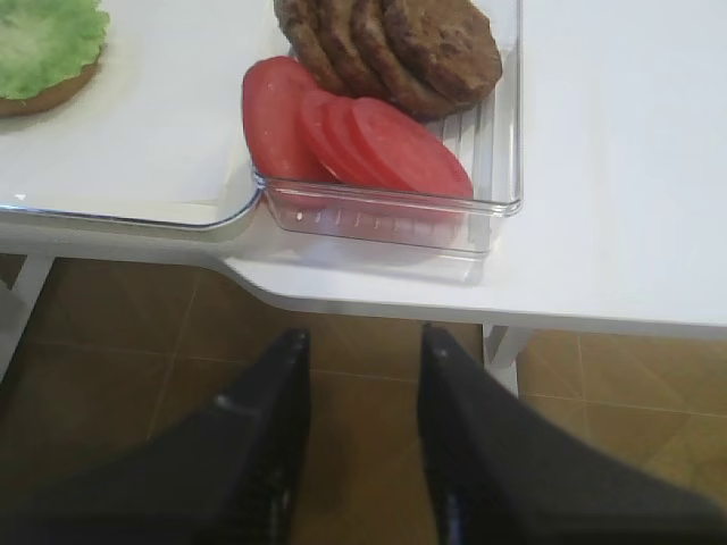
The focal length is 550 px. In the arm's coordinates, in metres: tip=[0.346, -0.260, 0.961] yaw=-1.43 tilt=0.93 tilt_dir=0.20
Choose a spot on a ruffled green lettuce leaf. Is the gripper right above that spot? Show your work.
Ruffled green lettuce leaf: at (51, 39)
Going straight down, the gripper lands at: (385, 484)
Offset right in the picture: about -0.216 m
Offset up in the picture: about 0.271 m
Picture right, in the arm's axes = (cos(yaw), sin(yaw)) = (cos(-1.43), sin(-1.43)) = (0.140, -0.990)
Picture up, in the arm's axes = (-sin(yaw), cos(yaw)) = (0.990, 0.140)
Move = offset right * picture right + offset up * picture up = -0.216 * (0.140, -0.990) + 0.271 * (0.990, 0.140) = (0.238, 0.252) m
Target = tip + move = (0.346, -0.260) + (0.238, 0.252) = (0.584, -0.008) m
Length of the move = sqrt(0.238^2 + 0.252^2) = 0.347 m
Lined up (within 0.02 m)? 0.347 >= 0.02, so no
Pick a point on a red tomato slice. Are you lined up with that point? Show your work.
Red tomato slice: at (400, 148)
Going straight down, the gripper lands at: (385, 484)
Offset right in the picture: about 0.011 m
Offset up in the picture: about 0.160 m
Picture right, in the arm's axes = (cos(yaw), sin(yaw)) = (cos(-1.43), sin(-1.43)) = (0.140, -0.990)
Picture up, in the arm's axes = (-sin(yaw), cos(yaw)) = (0.990, 0.140)
Move = offset right * picture right + offset up * picture up = 0.011 * (0.140, -0.990) + 0.160 * (0.990, 0.140) = (0.160, 0.012) m
Target = tip + move = (0.346, -0.260) + (0.160, 0.012) = (0.506, -0.248) m
Length of the move = sqrt(0.160^2 + 0.012^2) = 0.160 m
Lined up (within 0.02 m)? 0.160 >= 0.02, so no
